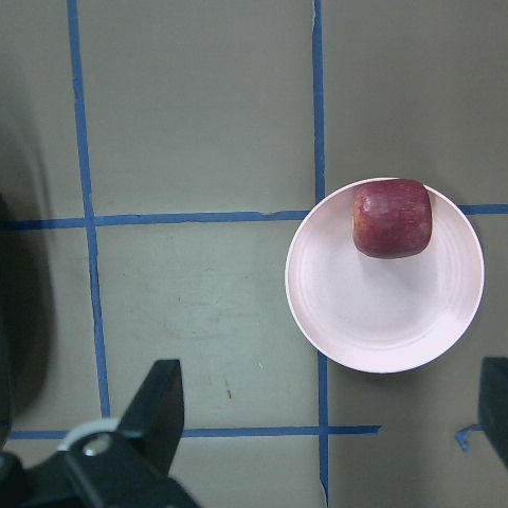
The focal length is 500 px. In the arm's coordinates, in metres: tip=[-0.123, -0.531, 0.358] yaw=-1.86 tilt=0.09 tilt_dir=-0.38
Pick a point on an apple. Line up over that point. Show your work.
Apple: at (393, 209)
Where the gripper would land: (311, 250)
Offset right in the picture ≈ 0.072 m
Offset up in the picture ≈ 0.043 m
Picture right, in the arm's axes = (cos(yaw), sin(yaw)) = (cos(-1.86), sin(-1.86)) = (-0.285, -0.958)
Picture up, in the arm's axes = (-sin(yaw), cos(yaw)) = (0.958, -0.285)
Move = offset right · picture right + offset up · picture up = 0.072 · (-0.285, -0.958) + 0.043 · (0.958, -0.285) = (0.021, -0.081) m
Goal = tip + move = (-0.123, -0.531) + (0.021, -0.081) = (-0.102, -0.612) m
Length of the move = √(0.021² + (-0.081)²) = 0.084 m
Lined up before the move (within 0.02 m)? 0.084 ≥ 0.02, so no
